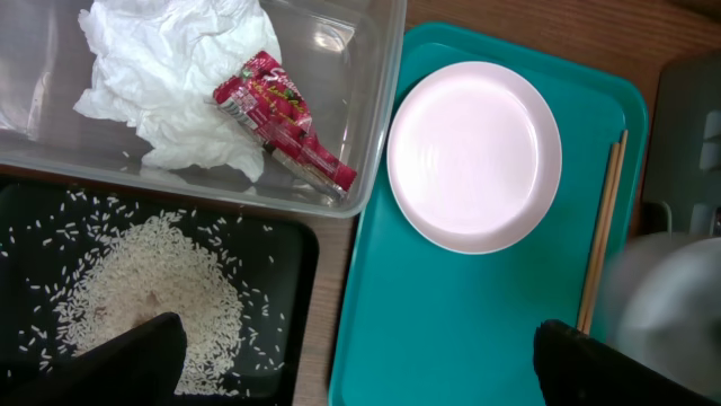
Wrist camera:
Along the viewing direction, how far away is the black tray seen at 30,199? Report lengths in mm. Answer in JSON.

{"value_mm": 296}

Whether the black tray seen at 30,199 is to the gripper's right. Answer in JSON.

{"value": false}

